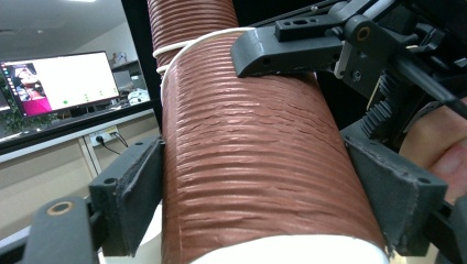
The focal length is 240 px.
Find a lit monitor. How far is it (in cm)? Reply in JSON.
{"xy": [58, 83], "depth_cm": 159.4}
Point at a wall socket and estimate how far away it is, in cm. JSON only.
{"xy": [102, 136], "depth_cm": 146.3}
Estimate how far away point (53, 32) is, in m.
4.059
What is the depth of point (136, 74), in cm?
523.7
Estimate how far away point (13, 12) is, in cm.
333.3
